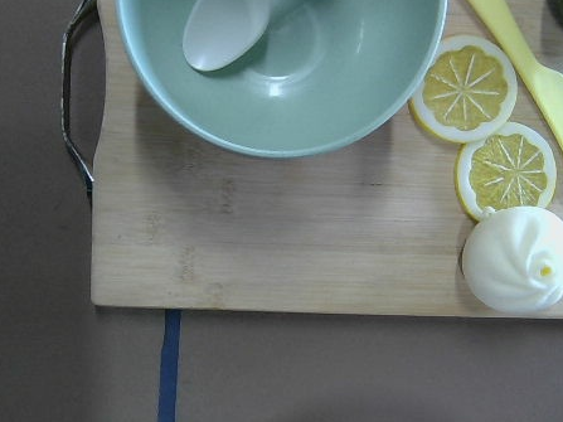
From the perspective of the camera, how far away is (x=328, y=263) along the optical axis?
32.7 cm

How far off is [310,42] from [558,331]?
22.3 cm

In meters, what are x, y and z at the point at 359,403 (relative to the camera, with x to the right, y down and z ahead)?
(0.045, 0.112, 0.338)

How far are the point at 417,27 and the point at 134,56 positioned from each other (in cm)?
12.4

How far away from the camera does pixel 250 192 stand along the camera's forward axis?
31.9 centimetres

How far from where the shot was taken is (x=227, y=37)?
0.931ft

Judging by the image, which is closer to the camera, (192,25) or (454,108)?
(192,25)

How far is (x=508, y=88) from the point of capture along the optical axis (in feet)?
1.095

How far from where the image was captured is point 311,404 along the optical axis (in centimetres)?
33.5

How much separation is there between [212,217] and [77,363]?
4.40 inches

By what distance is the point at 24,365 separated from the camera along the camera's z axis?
315 millimetres

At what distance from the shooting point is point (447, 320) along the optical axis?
342mm

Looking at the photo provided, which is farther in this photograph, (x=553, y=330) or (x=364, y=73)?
(x=553, y=330)

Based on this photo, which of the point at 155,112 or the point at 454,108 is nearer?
the point at 155,112

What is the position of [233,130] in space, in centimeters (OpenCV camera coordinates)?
(-2.2, -3.6, 26.4)

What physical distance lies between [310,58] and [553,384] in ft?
0.785

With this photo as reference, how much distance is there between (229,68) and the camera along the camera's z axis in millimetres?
293

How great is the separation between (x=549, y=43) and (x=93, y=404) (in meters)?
0.327

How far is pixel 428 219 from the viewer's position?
332 millimetres

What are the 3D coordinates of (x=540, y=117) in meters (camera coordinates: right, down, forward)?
(0.147, -0.053, 0.339)

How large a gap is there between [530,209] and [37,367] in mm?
283

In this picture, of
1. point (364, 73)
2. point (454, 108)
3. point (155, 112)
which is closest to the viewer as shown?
point (364, 73)

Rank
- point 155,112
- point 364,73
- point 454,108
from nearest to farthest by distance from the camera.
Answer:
1. point 364,73
2. point 155,112
3. point 454,108
